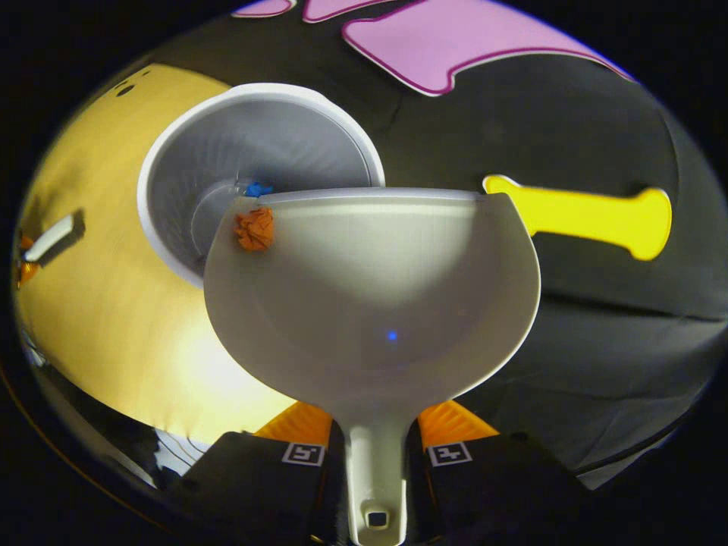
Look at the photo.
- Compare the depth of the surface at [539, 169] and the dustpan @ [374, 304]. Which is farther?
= surface at [539, 169]
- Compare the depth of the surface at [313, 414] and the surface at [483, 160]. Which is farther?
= surface at [483, 160]
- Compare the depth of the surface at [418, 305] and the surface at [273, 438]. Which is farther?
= surface at [418, 305]
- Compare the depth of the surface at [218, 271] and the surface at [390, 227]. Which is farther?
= surface at [390, 227]
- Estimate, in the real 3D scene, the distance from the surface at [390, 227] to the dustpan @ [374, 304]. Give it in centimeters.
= 6.5
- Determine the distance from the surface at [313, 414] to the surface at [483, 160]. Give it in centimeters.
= 34.9
